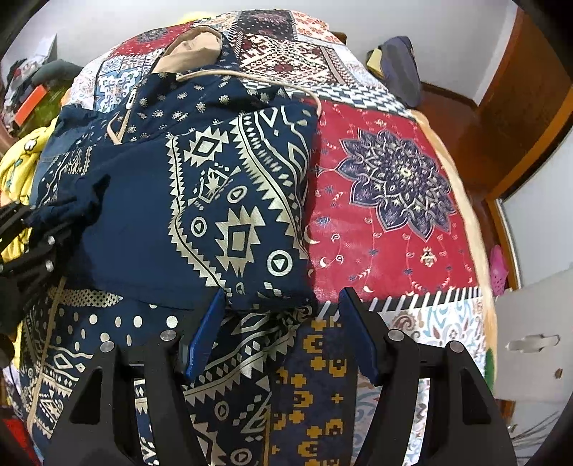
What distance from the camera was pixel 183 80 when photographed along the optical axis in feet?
0.595

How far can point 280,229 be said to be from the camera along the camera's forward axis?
0.114 m

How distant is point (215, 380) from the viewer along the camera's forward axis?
9.3 cm

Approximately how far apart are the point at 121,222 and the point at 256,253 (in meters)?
0.113

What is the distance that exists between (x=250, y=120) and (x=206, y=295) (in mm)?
124

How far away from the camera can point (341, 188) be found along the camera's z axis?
5.98 inches

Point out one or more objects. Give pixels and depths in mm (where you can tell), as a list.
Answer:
- navy hoodie (222,201): 127 mm
- patchwork bedspread (394,186): 149 mm
- dark bag (401,68): 782 mm
- wooden door (519,108)

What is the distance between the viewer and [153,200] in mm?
141

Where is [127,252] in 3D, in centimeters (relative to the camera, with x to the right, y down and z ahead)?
(-10.6, 1.0, 12.9)

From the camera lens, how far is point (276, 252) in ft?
0.365

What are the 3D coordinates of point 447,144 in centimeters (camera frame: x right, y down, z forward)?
(91.4, -50.4, 85.4)

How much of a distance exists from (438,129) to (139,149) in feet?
4.502

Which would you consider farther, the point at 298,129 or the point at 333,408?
the point at 298,129

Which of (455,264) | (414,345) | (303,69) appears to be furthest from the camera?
(303,69)

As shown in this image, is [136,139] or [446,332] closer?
[446,332]

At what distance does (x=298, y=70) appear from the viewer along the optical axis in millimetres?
292

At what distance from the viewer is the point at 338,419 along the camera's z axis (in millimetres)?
92

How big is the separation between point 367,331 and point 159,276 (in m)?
0.119
